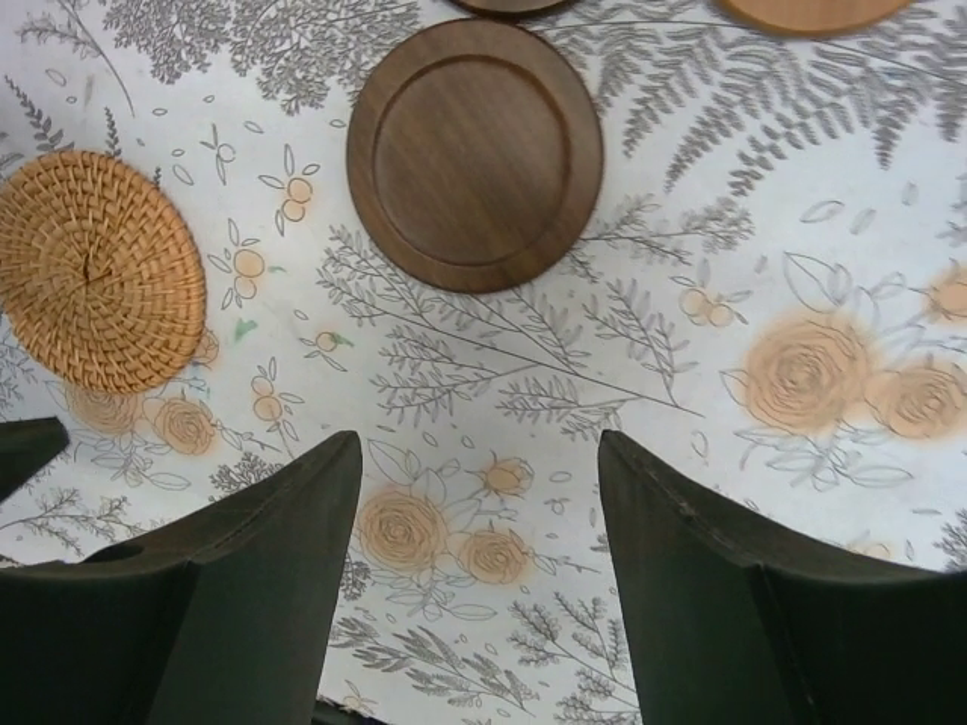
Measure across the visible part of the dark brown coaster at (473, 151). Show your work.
Actual size ~ 8.9 cm
Edge pixels: (346, 157), (603, 157)
Size in pixels = 603 - 346 = 257 px
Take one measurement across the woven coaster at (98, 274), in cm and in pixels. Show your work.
Actual size ~ 9.8 cm
Edge pixels: (103, 154), (103, 390)
Size in pixels = 390 - 154 = 236 px
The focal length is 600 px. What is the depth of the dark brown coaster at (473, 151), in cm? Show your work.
Depth = focal length * actual size / size in pixels = 600 * 8.9 / 257 = 20.8 cm
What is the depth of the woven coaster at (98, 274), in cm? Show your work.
Depth = focal length * actual size / size in pixels = 600 * 9.8 / 236 = 24.9 cm
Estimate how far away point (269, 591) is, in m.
0.088
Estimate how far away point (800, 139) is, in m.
0.190
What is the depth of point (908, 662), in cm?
4.6
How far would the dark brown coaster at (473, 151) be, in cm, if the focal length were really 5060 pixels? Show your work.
Depth = focal length * actual size / size in pixels = 5060 * 8.9 / 257 = 175.2 cm
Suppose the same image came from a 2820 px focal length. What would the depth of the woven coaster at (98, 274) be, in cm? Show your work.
Depth = focal length * actual size / size in pixels = 2820 * 9.8 / 236 = 117.1 cm
